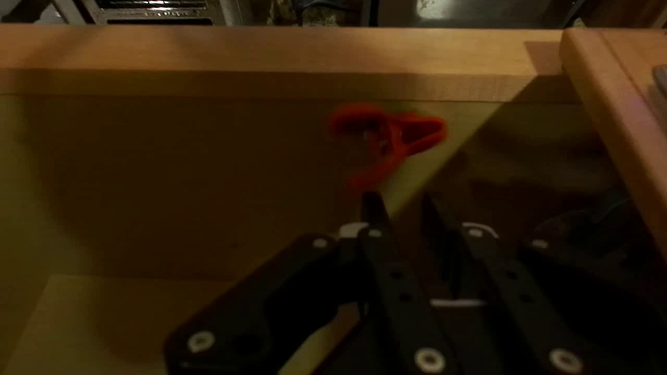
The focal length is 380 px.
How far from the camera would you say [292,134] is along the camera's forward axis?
9.08 inches

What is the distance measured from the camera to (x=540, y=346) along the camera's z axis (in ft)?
0.24

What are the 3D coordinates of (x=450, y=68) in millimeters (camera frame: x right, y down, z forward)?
(59, -62, 197)

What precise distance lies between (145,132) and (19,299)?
302 millimetres

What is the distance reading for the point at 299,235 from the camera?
1.065 feet

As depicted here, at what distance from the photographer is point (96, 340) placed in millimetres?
396

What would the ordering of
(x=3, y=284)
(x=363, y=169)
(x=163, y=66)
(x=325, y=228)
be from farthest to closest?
(x=3, y=284)
(x=325, y=228)
(x=363, y=169)
(x=163, y=66)

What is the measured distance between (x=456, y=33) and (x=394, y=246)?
149mm

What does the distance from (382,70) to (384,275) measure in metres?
0.13

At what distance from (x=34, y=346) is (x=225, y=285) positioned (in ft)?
0.66

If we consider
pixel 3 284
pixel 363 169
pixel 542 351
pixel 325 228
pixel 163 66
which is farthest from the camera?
pixel 3 284

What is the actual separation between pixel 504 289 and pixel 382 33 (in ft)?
0.55

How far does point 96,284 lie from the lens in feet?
1.40

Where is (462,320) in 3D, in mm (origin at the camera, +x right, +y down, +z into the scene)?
(30, 31, 91)

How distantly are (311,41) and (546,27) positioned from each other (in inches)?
19.49

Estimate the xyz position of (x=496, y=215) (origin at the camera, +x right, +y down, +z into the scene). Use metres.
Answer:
(0.120, 0.020, 0.286)

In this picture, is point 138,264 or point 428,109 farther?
point 138,264

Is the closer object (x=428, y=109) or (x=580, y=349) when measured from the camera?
(x=580, y=349)

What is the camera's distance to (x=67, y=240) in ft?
1.18

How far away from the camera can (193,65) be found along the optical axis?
0.20m

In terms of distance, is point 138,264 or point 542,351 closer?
point 542,351

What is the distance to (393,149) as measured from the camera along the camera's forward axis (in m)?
0.20

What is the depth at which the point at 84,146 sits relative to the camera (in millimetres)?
248
